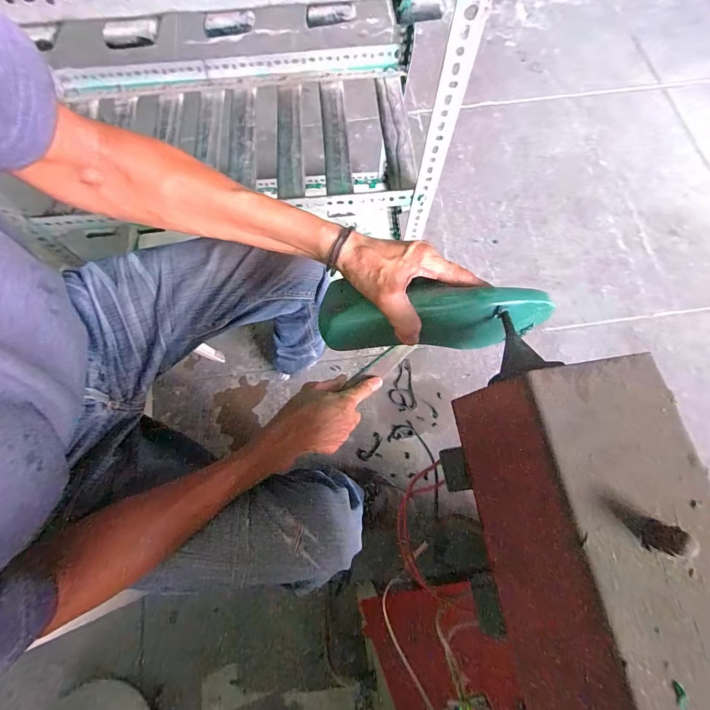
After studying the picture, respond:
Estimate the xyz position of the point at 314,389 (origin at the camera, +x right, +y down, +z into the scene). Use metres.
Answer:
(-0.050, 0.044, 0.434)

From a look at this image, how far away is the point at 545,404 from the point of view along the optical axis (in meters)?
0.208

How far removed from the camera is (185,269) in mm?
464

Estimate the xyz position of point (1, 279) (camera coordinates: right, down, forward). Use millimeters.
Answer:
(-256, -55, 251)

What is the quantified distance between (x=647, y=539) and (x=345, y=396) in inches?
11.82

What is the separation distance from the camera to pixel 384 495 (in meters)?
0.781

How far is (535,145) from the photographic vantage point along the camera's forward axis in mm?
1223

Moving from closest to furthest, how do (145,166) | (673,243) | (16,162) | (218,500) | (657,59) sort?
(16,162) < (145,166) < (218,500) < (673,243) < (657,59)

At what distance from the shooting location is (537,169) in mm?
1185

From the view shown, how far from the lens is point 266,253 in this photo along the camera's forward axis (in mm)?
481

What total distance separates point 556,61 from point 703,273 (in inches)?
39.47

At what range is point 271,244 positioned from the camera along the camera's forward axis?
1.141 ft

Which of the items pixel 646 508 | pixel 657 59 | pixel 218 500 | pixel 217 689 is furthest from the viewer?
pixel 657 59

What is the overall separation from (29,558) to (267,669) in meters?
0.714

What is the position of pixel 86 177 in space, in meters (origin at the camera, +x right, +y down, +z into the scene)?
(-0.229, -0.152, 0.295)

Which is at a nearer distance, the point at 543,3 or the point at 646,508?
the point at 646,508

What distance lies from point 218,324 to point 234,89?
1.956ft

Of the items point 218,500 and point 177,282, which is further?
point 177,282

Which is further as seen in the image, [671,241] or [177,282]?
[671,241]

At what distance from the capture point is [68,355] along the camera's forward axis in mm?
328

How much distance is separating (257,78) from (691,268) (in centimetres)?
128.3

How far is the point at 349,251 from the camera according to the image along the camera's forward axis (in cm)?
32.1

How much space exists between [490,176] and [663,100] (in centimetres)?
77.1
